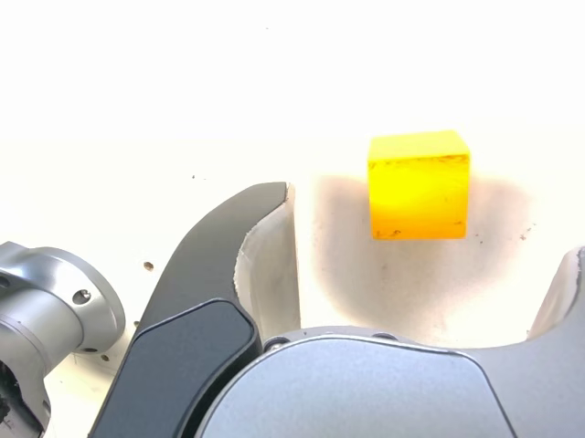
- the yellow cube est. width: 4 centimeters
